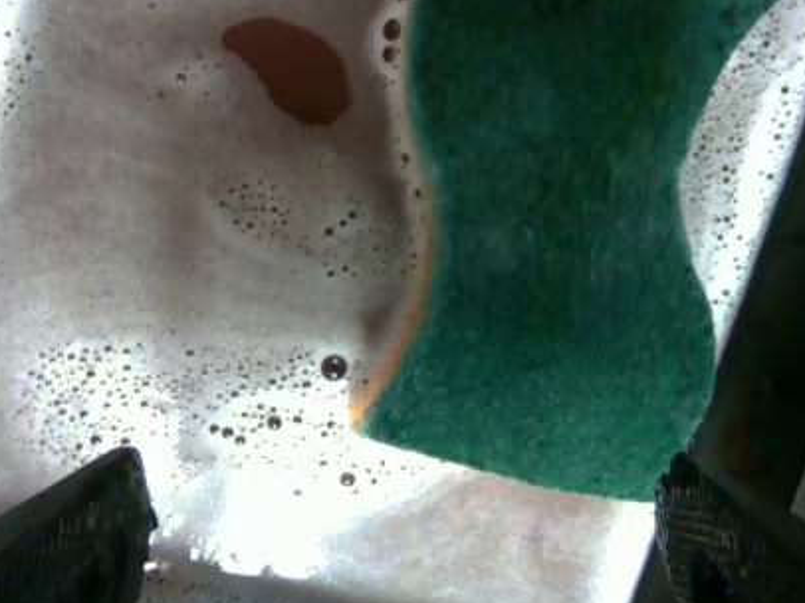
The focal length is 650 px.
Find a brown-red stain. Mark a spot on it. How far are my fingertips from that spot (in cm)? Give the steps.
Where the fingertips would meet: at (398, 485), depth ≈ 9.5 cm
Brown-red stain: at (284, 50), depth ≈ 13.4 cm
Ahead = object depth - fingertip depth = 13.4 - 9.5 = 3.9 cm
Right of the fingertips ≈ -2.4 cm
Down from the fingertips ≈ -7.7 cm
Distance = √(ahead² + right² + down²) = √(3.9² + (-2.4)² + (-7.7)²) = 9.0 cm
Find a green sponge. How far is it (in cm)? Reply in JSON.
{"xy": [587, 8], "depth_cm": 11.8}
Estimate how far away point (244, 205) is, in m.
0.136
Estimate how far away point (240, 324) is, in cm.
13.8
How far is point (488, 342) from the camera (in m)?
0.123
